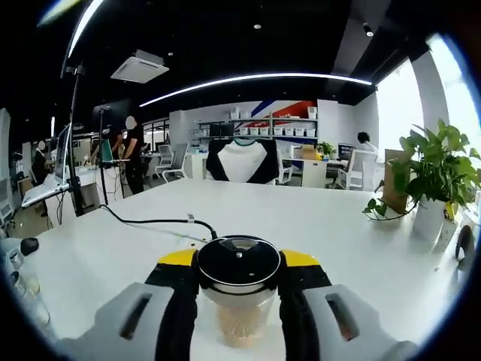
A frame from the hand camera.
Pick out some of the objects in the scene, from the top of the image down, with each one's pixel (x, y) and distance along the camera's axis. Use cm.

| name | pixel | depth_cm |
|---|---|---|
| white ceiling air conditioner | [142, 67] | 189.6 |
| white storage bin | [312, 110] | 396.5 |
| black computer monitor | [115, 113] | 128.3 |
| white storage bin | [299, 131] | 417.3 |
| white storage bin | [253, 131] | 481.3 |
| white storage bin | [278, 131] | 445.0 |
| green potted plant | [325, 148] | 250.8 |
| white office chair | [181, 150] | 208.7 |
| brown cardboard box | [309, 152] | 244.3 |
| white office chair | [166, 155] | 333.2 |
| white office chair | [352, 178] | 160.9 |

